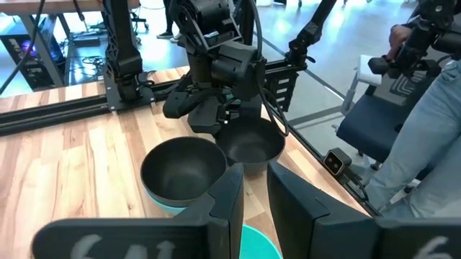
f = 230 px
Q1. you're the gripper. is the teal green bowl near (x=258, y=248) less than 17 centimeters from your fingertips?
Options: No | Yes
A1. No

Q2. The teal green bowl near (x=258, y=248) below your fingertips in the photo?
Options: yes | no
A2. yes

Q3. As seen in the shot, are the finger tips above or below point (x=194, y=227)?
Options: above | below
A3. above

